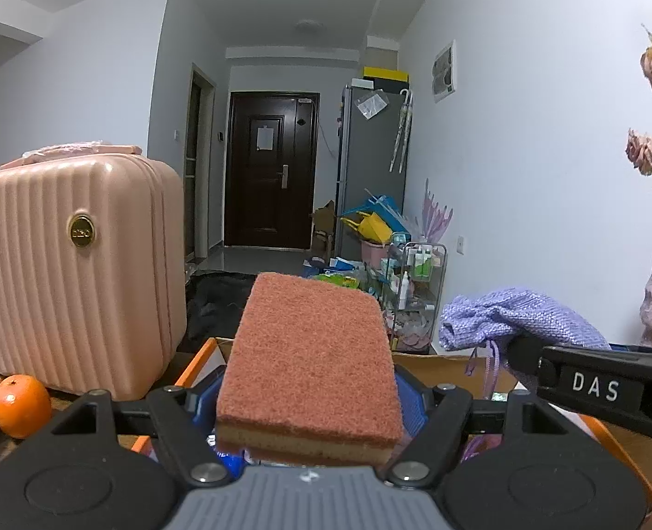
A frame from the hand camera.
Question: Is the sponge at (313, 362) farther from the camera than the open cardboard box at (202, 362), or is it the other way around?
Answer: The open cardboard box is deeper.

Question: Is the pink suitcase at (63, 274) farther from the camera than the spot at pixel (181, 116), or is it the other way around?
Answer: The spot at pixel (181, 116) is deeper.

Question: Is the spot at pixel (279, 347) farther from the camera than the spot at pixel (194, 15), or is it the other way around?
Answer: The spot at pixel (194, 15) is deeper.

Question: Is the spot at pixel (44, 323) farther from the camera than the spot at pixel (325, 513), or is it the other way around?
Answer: The spot at pixel (44, 323) is deeper.

